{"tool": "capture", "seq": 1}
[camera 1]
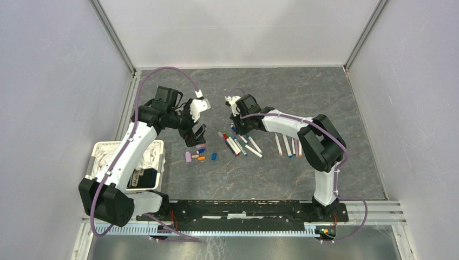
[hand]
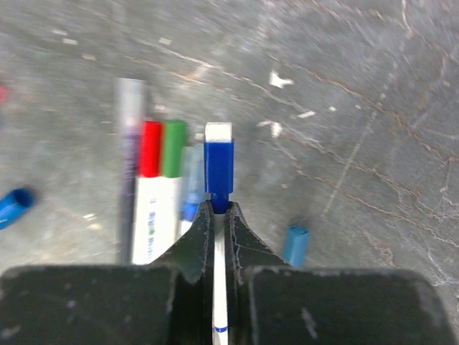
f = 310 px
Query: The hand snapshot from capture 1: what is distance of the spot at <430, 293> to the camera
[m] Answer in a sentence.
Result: It's about 0.033 m away.
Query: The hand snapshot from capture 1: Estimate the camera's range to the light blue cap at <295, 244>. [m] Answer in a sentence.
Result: It's roughly 0.172 m from the lens.
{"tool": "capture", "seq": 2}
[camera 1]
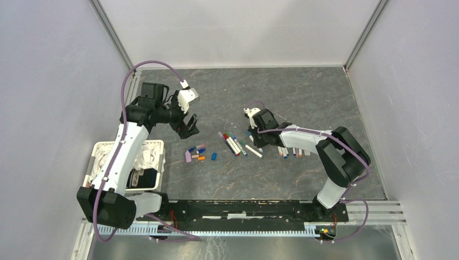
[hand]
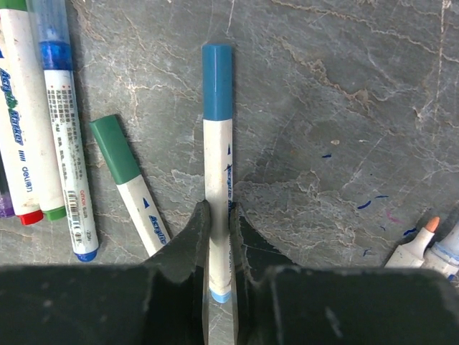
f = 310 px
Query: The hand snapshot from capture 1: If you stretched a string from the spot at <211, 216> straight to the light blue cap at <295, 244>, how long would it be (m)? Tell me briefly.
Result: Approximately 0.071 m.
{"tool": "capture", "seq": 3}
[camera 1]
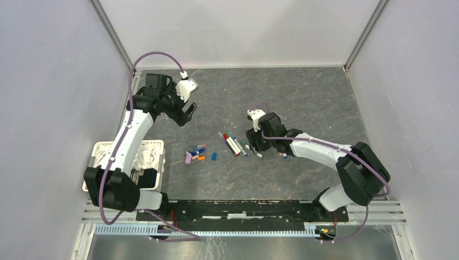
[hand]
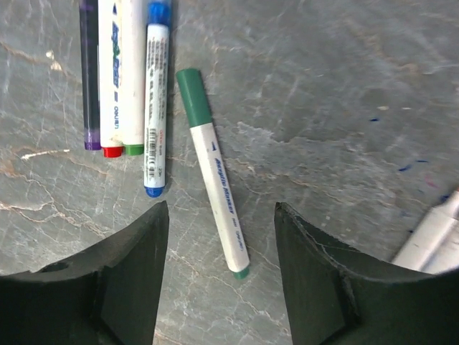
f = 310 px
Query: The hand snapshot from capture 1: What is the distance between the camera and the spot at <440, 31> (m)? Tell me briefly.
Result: 0.145 m, roughly.
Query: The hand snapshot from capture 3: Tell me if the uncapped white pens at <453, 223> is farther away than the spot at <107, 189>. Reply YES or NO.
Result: NO
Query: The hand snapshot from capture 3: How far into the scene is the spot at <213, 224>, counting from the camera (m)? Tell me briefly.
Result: Close to 0.187 m.
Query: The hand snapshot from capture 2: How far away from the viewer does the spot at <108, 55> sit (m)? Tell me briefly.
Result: About 0.135 m from the camera.
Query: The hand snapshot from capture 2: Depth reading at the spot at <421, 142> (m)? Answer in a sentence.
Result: The depth is 0.141 m.
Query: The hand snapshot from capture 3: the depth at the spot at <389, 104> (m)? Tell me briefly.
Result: Roughly 0.164 m.
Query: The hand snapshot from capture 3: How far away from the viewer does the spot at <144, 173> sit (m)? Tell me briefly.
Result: Approximately 0.176 m.
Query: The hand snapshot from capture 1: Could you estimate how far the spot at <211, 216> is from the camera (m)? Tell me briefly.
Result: 0.120 m from the camera.
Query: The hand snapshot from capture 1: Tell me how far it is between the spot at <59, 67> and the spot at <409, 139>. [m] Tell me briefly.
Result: Roughly 0.194 m.
